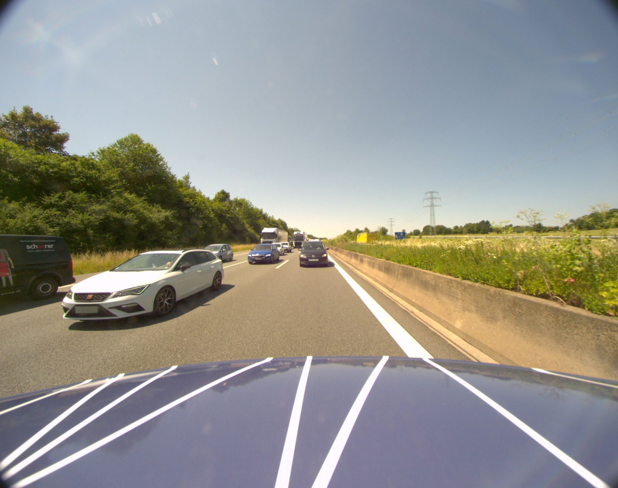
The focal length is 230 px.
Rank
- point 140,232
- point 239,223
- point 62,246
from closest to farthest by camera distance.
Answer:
point 62,246 < point 140,232 < point 239,223

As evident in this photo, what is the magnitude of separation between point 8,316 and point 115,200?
18315mm

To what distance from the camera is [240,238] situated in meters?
55.3

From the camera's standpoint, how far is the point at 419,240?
54233mm

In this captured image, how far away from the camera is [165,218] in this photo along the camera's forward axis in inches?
965

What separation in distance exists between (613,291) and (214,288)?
831 cm

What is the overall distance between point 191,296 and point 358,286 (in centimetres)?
540

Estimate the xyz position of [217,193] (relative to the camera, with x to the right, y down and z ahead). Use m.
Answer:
(-23.86, -13.21, 58.94)

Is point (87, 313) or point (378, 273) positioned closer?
point (87, 313)

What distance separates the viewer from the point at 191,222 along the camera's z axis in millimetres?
32492

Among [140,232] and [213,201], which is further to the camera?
[213,201]

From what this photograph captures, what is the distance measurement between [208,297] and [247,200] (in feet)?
234

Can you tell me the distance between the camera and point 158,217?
23658 millimetres

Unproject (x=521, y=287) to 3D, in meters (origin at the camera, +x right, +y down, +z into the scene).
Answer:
(3.10, 0.63, 3.28)

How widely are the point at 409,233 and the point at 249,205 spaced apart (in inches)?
1967

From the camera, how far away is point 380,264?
28.0 ft

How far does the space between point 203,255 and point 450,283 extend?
6.74m

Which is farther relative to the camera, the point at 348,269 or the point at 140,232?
the point at 140,232

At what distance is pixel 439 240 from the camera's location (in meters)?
47.6

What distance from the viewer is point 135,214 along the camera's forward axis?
22.1 meters

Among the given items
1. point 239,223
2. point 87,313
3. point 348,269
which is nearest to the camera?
point 87,313

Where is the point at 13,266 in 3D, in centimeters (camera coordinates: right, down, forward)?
(-798, 61, 613)

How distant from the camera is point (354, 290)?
25.0 feet
